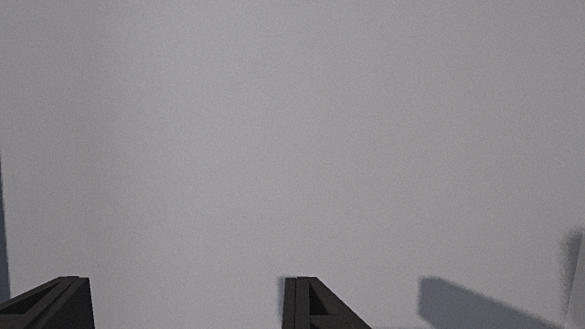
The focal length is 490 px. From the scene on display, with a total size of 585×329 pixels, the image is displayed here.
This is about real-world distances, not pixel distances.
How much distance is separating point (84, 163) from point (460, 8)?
137mm

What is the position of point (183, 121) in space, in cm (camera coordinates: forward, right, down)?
(16.7, -3.7, -1.5)

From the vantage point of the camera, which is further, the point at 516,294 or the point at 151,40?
the point at 516,294

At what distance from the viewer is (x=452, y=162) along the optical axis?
0.561ft

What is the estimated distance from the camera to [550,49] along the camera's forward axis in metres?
0.163

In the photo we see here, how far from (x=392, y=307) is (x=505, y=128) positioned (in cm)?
7.6

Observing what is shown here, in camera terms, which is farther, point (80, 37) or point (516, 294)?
point (516, 294)

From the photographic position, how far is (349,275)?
0.180 m

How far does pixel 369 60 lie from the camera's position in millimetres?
163

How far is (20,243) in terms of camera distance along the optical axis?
176 mm

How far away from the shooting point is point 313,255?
178mm

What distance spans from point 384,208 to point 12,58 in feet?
0.445

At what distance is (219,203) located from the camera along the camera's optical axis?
173mm

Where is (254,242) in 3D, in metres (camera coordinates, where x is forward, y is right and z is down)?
(0.177, -0.014, 0.028)

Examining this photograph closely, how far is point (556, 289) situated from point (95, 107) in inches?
7.01

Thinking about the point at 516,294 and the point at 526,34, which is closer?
the point at 526,34

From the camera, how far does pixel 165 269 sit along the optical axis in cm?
17.9

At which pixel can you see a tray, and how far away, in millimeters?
(297, 158), 170 millimeters
